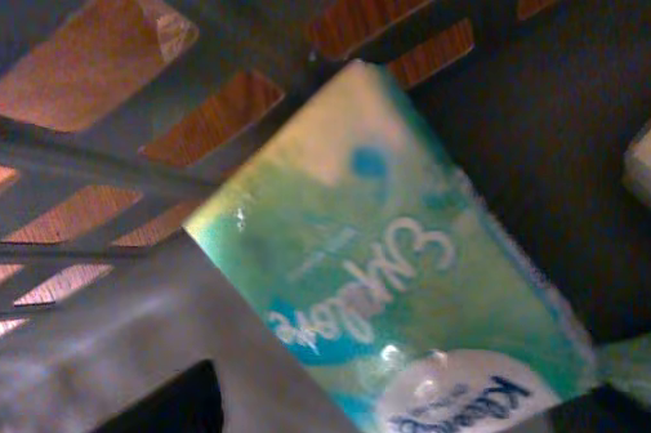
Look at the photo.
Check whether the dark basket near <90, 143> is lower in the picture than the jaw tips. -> no
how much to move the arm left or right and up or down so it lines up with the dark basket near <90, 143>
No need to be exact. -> 5 cm to the left, 6 cm up
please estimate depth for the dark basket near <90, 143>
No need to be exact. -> around 7 cm
